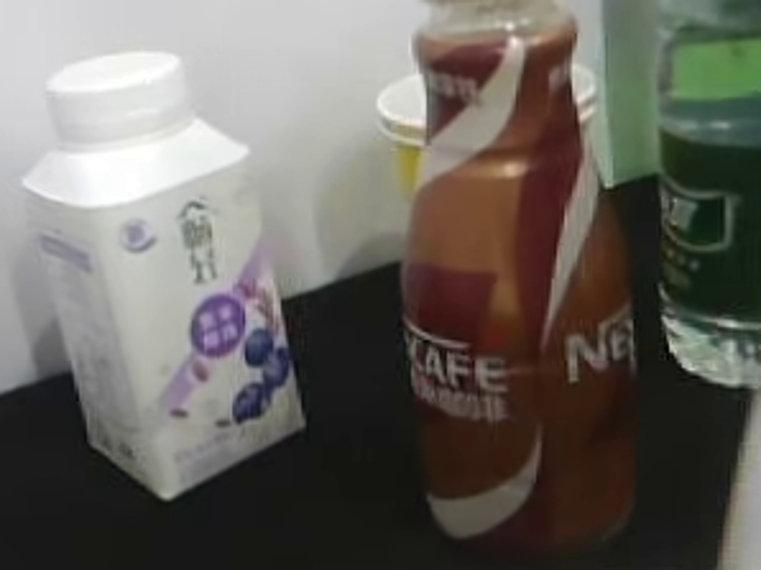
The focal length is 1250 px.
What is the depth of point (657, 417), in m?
0.372
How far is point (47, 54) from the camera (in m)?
0.428
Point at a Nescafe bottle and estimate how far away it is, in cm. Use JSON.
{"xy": [522, 351], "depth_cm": 29.5}
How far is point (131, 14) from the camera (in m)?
0.437
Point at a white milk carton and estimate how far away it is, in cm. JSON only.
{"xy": [164, 287], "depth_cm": 35.6}
